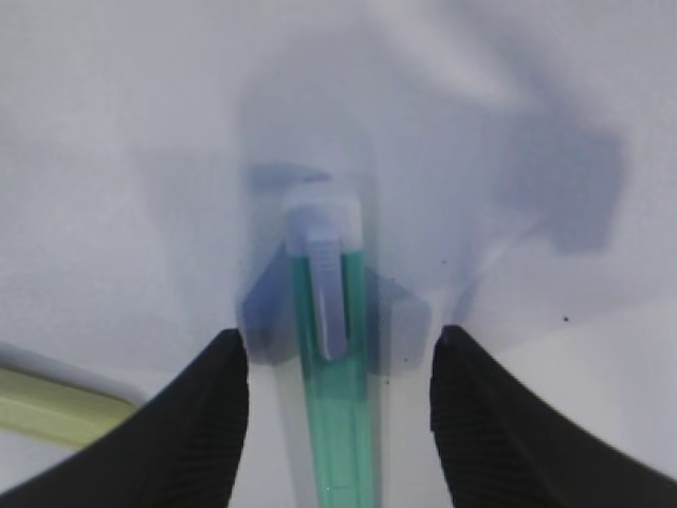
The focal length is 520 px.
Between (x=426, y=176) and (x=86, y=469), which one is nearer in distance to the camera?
(x=86, y=469)

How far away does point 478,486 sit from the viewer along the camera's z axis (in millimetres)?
87

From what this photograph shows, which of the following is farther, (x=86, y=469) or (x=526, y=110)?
(x=526, y=110)

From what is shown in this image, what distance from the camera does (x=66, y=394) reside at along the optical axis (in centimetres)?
12.9

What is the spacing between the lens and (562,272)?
11.7 cm

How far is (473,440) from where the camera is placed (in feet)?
0.29

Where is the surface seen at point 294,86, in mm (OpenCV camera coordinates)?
(-9, -28, 97)

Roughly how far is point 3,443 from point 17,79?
103 millimetres

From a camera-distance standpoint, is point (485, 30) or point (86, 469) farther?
point (485, 30)

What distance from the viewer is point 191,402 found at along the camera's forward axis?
85mm

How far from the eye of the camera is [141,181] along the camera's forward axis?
10.7cm

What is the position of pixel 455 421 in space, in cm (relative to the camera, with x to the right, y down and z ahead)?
(2.2, 3.6, 9.9)

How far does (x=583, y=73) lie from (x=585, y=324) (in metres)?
0.06

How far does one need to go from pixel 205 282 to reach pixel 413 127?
57mm

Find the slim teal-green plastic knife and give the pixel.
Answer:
(336,370)

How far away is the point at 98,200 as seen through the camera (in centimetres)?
10.9

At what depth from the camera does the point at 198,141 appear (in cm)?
10.3

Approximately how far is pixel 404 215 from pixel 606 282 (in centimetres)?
4.9
